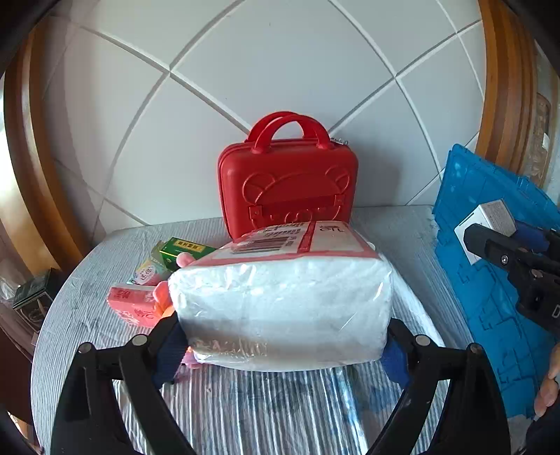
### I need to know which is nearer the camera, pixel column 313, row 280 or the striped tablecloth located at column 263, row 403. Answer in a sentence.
In this photo, of pixel column 313, row 280 and the striped tablecloth located at column 263, row 403, the one closer to the camera is pixel column 313, row 280.

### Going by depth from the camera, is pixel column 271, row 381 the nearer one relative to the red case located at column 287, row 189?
Yes.

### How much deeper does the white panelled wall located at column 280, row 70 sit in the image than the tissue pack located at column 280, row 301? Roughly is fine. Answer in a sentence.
The white panelled wall located at column 280, row 70 sits deeper in the scene than the tissue pack located at column 280, row 301, by 12 in.

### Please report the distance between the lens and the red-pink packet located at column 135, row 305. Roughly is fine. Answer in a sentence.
The red-pink packet located at column 135, row 305 has a depth from the camera of 11 in.

